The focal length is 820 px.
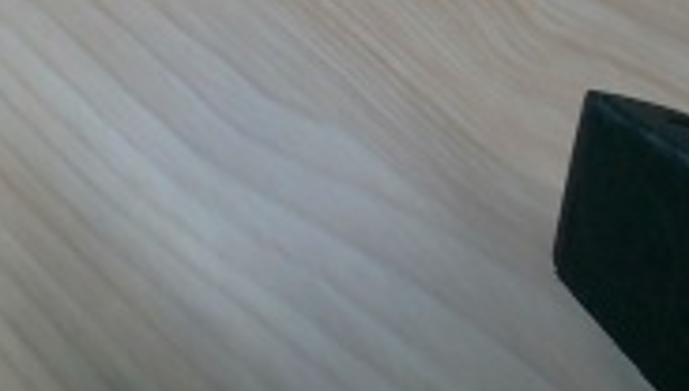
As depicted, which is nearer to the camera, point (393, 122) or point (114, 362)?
point (114, 362)

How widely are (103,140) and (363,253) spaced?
0.170ft

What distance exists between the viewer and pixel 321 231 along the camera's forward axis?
0.146m

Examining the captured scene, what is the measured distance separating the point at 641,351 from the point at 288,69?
0.089 metres

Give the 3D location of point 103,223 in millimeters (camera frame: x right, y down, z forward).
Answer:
(-43, 5, 142)

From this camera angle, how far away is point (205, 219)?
0.475ft

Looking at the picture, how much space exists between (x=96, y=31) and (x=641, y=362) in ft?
0.383

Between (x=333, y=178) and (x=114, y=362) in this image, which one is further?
(x=333, y=178)

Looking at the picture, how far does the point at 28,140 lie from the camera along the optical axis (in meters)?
0.148

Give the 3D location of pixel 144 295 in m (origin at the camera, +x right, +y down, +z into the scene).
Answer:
(-0.033, 0.017, 0.137)

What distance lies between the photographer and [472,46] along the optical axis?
0.171 metres

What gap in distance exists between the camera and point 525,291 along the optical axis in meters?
0.146

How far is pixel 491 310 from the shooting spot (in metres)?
0.143

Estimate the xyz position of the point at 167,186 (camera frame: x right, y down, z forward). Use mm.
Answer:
(-32, -2, 147)

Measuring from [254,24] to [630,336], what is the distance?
0.099 metres

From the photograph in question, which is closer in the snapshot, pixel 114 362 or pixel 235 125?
pixel 114 362

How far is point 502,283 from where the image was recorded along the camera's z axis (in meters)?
0.146

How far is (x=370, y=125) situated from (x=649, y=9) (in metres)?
0.066

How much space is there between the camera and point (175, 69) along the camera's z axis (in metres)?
0.160

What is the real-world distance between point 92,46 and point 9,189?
0.036m

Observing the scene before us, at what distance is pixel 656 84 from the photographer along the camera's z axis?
171 millimetres
